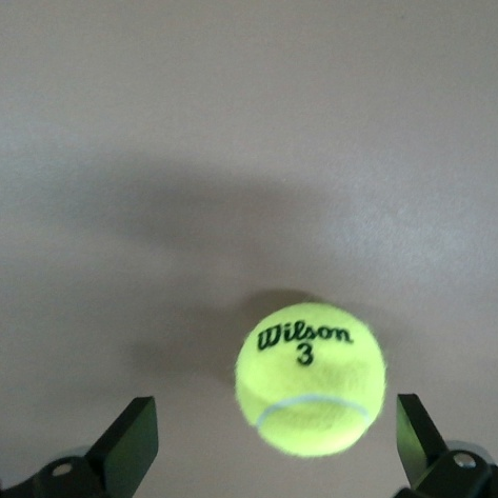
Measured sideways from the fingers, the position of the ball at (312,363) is 1.4 centimeters right.
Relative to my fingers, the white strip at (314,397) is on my right.
